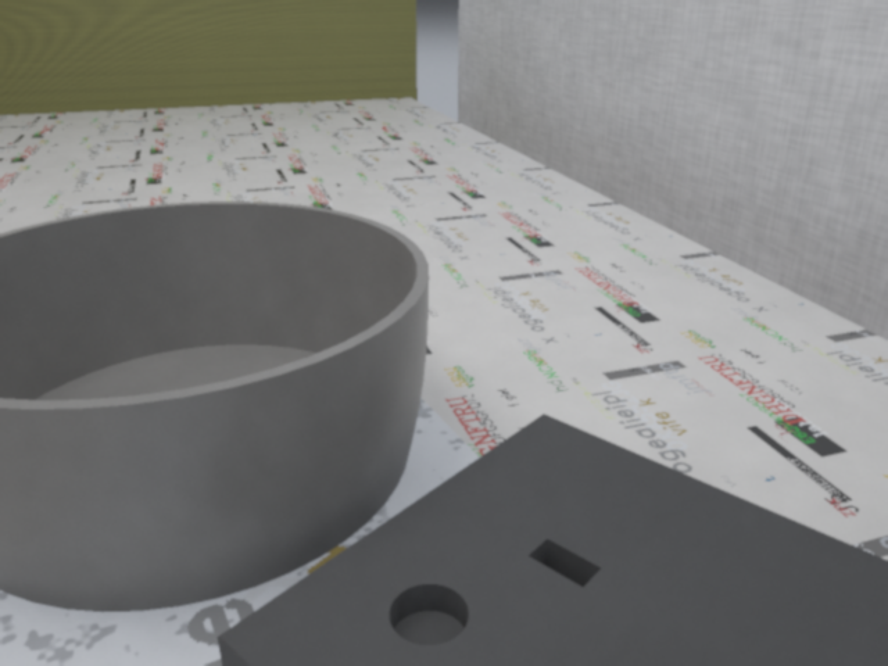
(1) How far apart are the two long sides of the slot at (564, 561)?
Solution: 11 millimetres.
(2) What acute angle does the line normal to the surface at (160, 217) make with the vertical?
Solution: 90°.
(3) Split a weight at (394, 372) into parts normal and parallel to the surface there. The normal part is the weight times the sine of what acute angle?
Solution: 2°.
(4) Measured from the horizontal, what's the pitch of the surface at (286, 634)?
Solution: 0°.
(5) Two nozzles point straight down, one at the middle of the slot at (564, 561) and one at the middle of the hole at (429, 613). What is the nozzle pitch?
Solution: 50 millimetres.
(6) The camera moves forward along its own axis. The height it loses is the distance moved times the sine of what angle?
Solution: 26°.
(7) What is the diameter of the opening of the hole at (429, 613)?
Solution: 24 millimetres.
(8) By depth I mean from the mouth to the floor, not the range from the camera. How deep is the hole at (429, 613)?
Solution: 12 millimetres.
